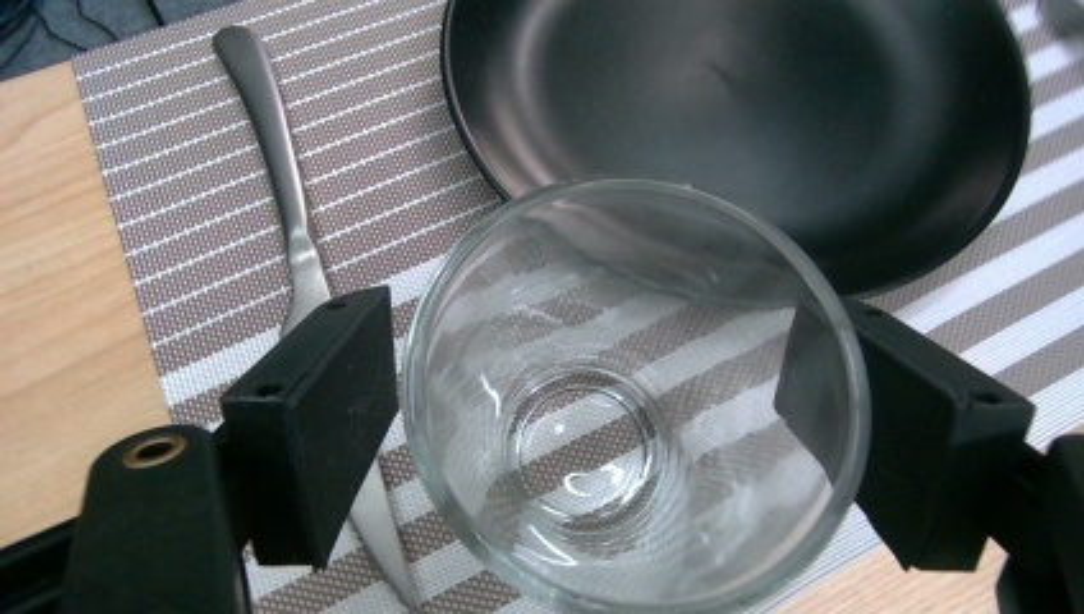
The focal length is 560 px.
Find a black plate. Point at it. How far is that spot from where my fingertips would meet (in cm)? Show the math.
Where the fingertips would meet: pixel (592, 339), depth: about 11.2 cm
Black plate: pixel (834, 108), depth: about 21.3 cm
Ahead = object depth - fingertip depth = 21.3 - 11.2 = 10.1 cm
Right of the fingertips: about 10.3 cm
Down from the fingertips: about -8.3 cm
Total distance = sqrt(ahead^2 + right^2 + down^2) = sqrt(10.1^2 + 10.3^2 + (-8.3)^2) = 16.6 cm
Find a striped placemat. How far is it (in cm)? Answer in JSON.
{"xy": [400, 193], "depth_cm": 20.6}
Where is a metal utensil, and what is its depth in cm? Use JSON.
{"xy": [239, 47], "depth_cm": 22.2}
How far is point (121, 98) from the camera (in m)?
0.220
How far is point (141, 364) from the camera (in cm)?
18.5
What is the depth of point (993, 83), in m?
0.200
